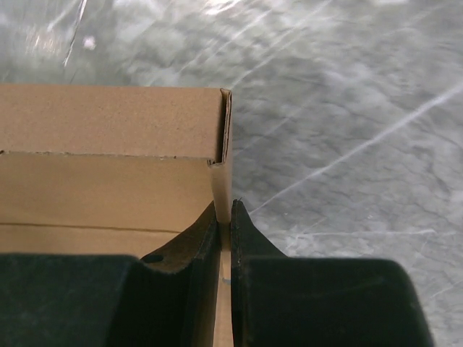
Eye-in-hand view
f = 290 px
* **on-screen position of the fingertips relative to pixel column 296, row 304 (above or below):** Above.
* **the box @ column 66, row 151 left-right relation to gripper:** Left.
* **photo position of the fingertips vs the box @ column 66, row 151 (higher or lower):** Lower.
